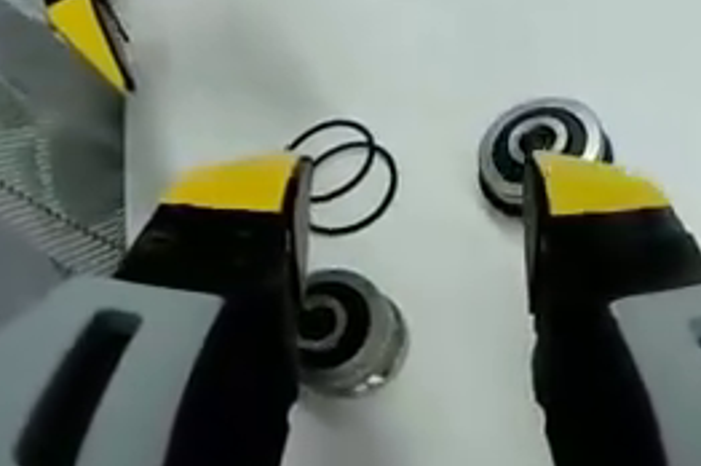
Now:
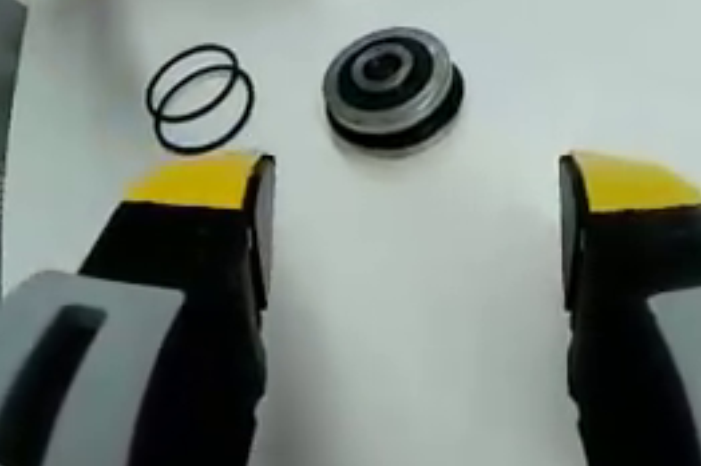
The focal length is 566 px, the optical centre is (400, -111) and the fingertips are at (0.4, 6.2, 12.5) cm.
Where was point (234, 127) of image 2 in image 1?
[381, 203]
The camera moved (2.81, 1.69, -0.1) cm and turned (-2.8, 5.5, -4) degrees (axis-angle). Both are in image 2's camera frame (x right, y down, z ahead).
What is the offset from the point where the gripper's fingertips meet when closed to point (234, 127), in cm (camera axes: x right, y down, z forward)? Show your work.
Match in image 1: (381, 203)
Lens distortion: too large to triangulate
Depth by eye ≈ 18.6 cm
Right of the camera ≈ -6.1 cm
Down from the camera ≈ 8.6 cm
From the fingertips = (right, down, depth) - fingertips = (-6.1, 8.6, 18.6) - (0.4, 6.2, 12.5) = (-6.5, 2.4, 6.1) cm
Between the fingers? no
